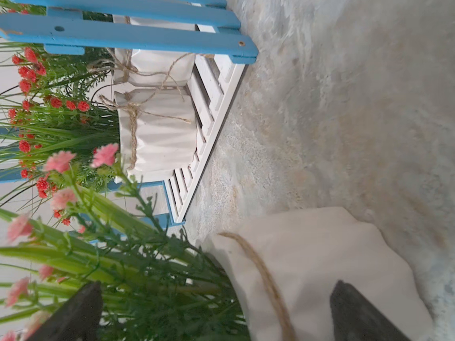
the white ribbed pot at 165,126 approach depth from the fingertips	196 mm.
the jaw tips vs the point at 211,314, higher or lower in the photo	Higher.
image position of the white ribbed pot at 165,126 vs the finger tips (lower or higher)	Higher.
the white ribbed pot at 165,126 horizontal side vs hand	Left.
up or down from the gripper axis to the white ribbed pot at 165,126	Down.
